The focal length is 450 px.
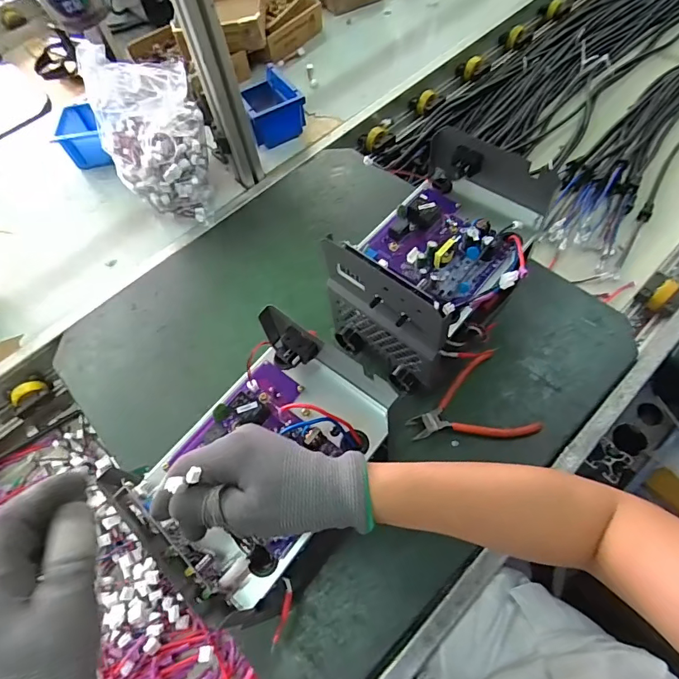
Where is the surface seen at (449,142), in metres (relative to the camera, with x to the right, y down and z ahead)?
(0.122, -0.220, 0.497)

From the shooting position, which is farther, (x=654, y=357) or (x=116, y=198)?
(x=116, y=198)

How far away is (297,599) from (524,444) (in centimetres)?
30.1

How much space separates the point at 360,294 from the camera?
0.469m

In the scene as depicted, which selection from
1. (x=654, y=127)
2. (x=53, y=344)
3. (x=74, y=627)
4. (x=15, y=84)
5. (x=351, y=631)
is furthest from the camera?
(x=15, y=84)

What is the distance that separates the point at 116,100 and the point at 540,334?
694 millimetres

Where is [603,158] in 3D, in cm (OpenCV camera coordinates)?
(48.1, -33.0, 81.2)

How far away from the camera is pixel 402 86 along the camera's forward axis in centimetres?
90.1

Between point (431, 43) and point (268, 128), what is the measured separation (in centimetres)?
61.7

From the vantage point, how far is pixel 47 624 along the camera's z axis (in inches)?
8.90

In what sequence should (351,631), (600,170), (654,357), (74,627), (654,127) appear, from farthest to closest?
(654,127) → (600,170) → (654,357) → (351,631) → (74,627)

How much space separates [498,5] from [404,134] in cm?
54.2

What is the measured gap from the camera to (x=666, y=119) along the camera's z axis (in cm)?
89.4

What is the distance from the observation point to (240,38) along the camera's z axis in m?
0.870

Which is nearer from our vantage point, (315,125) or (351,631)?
(351,631)

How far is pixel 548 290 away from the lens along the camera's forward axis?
59.4 centimetres

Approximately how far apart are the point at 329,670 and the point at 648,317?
0.620m

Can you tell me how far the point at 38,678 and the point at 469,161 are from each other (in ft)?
1.753

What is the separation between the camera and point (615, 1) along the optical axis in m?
1.080

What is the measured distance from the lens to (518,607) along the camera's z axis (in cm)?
53.0

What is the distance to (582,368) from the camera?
559mm

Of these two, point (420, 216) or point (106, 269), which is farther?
point (106, 269)

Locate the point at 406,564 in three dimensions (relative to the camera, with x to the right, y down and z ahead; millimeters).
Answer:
(72, 242, 480)
